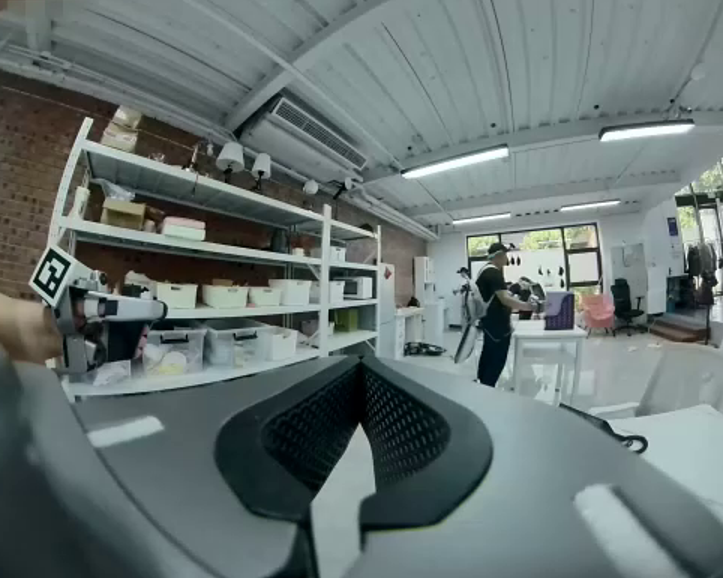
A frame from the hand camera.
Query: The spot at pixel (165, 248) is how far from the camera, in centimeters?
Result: About 146.5 centimeters
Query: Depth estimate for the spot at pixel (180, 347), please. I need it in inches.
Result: About 48.1 inches
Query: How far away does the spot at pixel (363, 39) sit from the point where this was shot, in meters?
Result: About 1.018 meters
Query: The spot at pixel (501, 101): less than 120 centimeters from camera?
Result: No
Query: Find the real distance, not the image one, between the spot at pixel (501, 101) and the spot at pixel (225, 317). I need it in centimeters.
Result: About 327.6 centimeters
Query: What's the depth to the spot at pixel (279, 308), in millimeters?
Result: About 1771 millimeters
